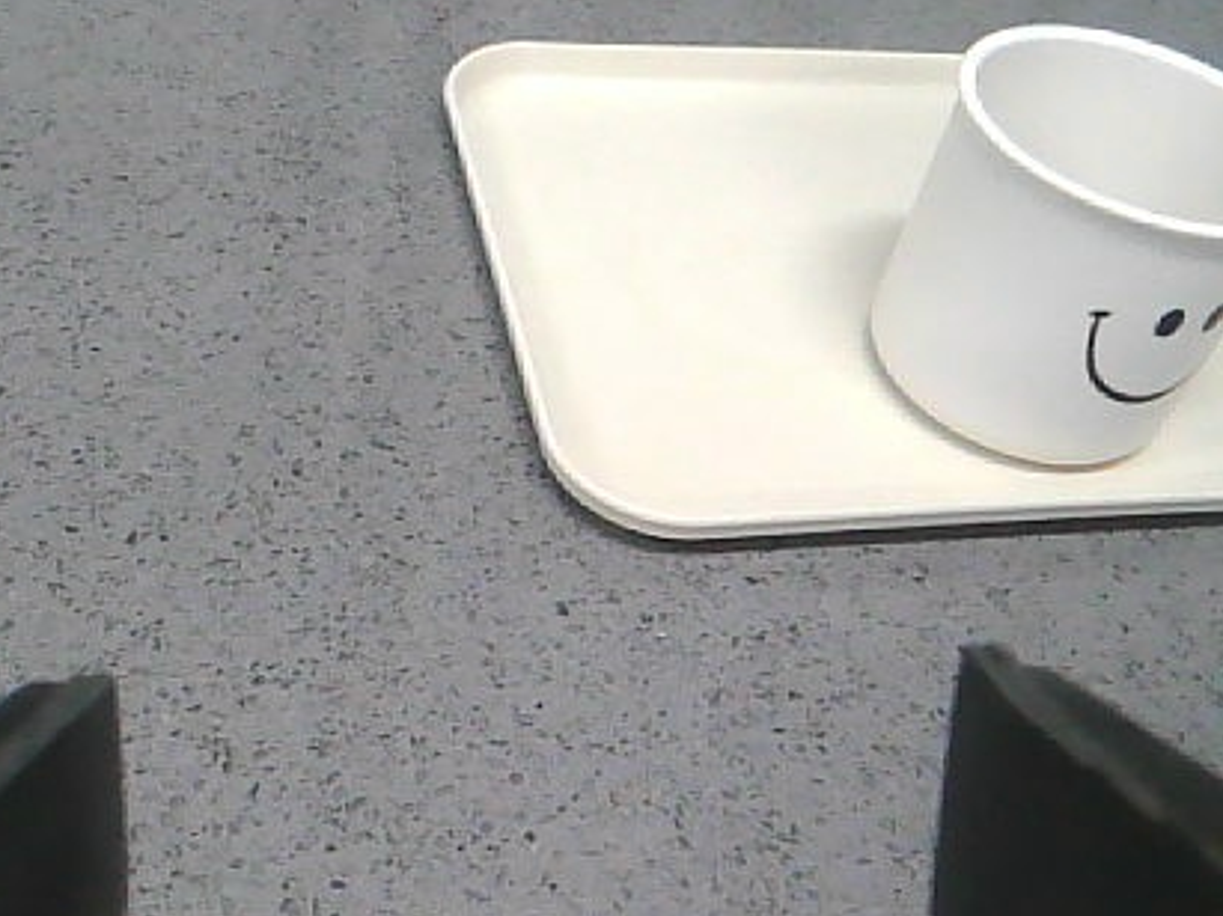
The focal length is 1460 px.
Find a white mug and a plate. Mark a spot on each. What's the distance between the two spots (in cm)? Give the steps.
White mug: at (1159, 165), depth ≈ 39.4 cm
Plate: at (688, 209), depth ≈ 46.4 cm
Offset in the image plane ≈ 11.9 cm
Depth offset = 46.4 − 39.4 = 7.0 cm
Total distance = √(offset in the image plane² + depth offset²) = √(11.9² + 7.0²) = 13.8 cm
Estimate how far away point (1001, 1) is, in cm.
60.7
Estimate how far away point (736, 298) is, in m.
0.435
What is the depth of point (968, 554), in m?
0.376
